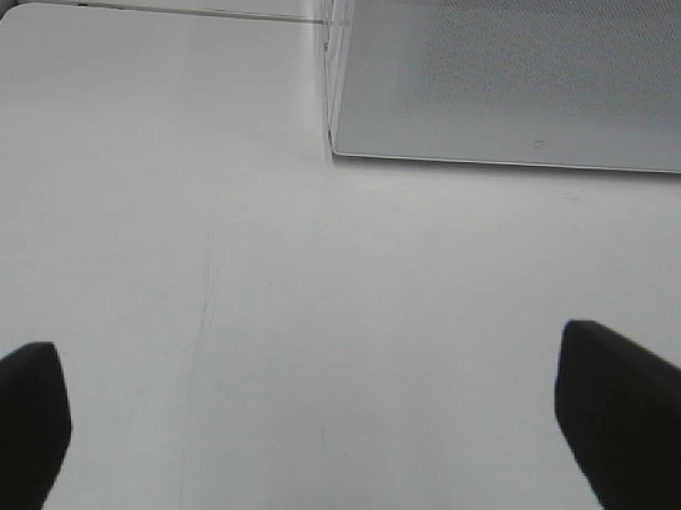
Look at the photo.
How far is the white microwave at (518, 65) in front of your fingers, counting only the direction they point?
37.0 cm.

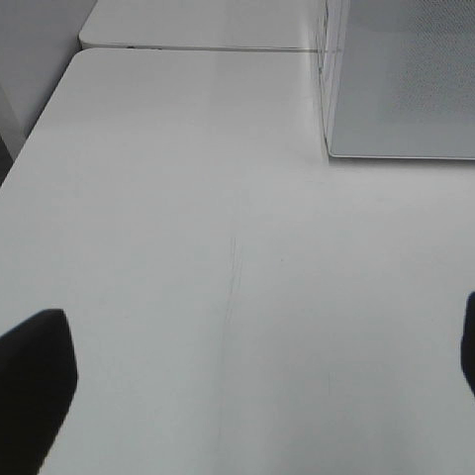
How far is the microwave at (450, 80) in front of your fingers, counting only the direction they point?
37.1 cm.

